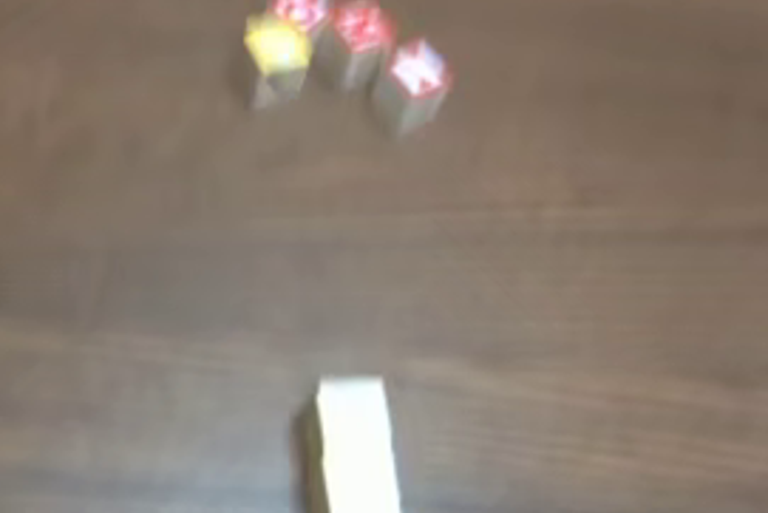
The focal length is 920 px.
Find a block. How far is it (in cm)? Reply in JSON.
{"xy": [418, 80], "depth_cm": 51.3}
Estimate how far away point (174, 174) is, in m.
0.49
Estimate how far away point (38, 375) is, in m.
0.42
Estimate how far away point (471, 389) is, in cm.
45.9
